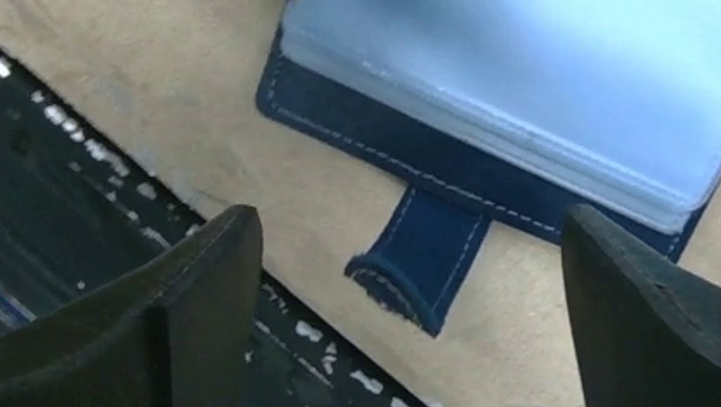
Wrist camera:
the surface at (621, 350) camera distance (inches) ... 4.1
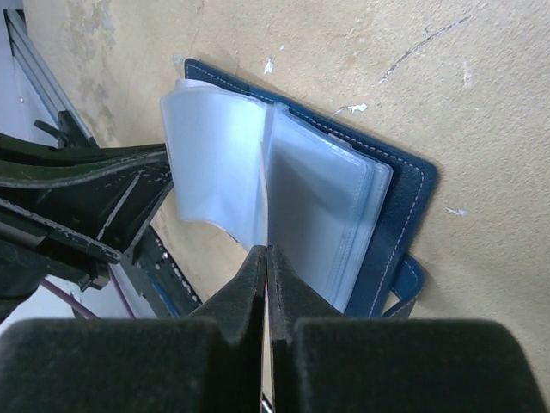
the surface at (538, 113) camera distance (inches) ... 4.3
